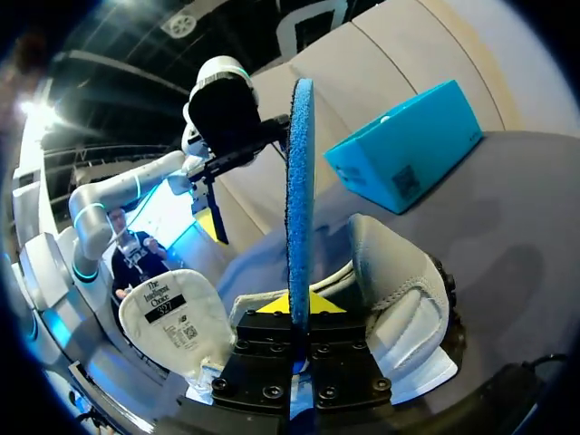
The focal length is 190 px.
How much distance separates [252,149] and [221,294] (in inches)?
22.15

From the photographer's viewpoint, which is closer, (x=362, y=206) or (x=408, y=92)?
(x=362, y=206)

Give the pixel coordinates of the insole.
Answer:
[300,198]

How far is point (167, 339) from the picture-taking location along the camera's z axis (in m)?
0.09

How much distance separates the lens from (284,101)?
145.8 centimetres

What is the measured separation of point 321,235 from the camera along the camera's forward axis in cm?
44.9

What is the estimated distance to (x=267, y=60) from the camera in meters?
3.82

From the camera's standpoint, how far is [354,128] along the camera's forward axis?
1.60m

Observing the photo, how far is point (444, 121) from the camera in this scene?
23.5 centimetres

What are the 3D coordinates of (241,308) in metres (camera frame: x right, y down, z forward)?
(-0.043, 0.060, 0.119)

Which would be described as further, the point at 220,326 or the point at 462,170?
the point at 462,170

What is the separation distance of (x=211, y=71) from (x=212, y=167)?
0.20m

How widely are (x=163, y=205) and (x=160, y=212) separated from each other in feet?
0.30

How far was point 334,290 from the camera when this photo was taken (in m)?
0.12

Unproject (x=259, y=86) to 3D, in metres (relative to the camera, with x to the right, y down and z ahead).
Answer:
(-0.389, -1.240, 1.383)

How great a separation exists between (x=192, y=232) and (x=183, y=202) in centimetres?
35.9

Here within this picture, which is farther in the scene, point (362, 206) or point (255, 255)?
point (255, 255)

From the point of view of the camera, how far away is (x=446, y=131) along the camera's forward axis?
24.1 cm
